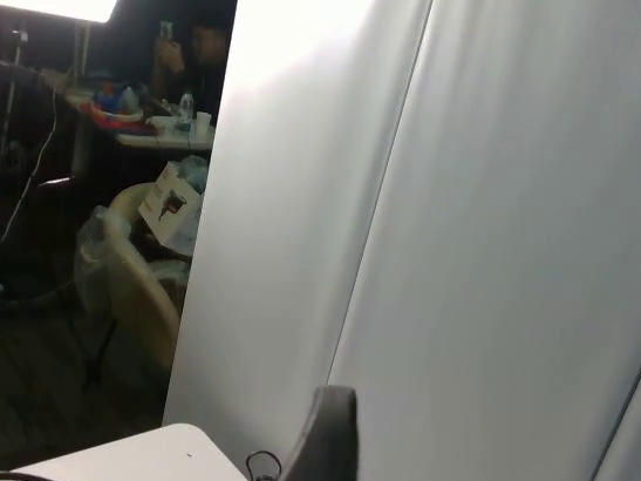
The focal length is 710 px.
Operator: Work out how far the partition wall at x=496, y=212 is from the camera's viewpoint. Measure in millimeters.
Robot: 803 millimeters
Operator: Depth to the surface at x=58, y=414, please. Measure in millimeters.
Robot: 2411 millimeters
Operator: What's the distance to the surface at x=399, y=478 from the camera position? Measure in millimeters.
Robot: 966 millimeters
Operator: Quick one: the surface at x=291, y=207 or the surface at x=377, y=127, which is farther out from the camera?
Robot: the surface at x=291, y=207
